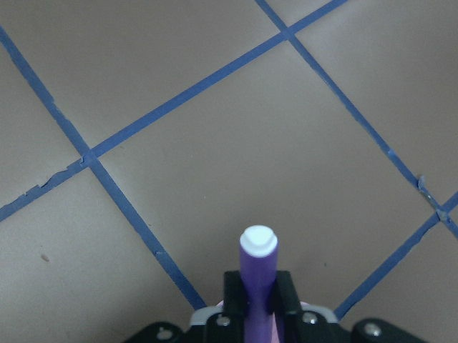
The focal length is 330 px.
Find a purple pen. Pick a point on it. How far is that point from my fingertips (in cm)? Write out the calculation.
Where the fingertips would meet: pixel (256, 291), depth ≈ 16.0 cm
Purple pen: pixel (258, 239), depth ≈ 13.2 cm
Ahead = object depth − fingertip depth = 13.2 − 16.0 = -2.8 cm
Right of the fingertips ≈ -0.1 cm
Down from the fingertips ≈ -3.1 cm
Total distance = √(ahead² + right² + down²) = √((-2.8)² + (-0.1)² + (-3.1)²) = 4.2 cm
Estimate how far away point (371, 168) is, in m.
0.33
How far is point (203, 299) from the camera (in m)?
0.28
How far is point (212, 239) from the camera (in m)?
0.29
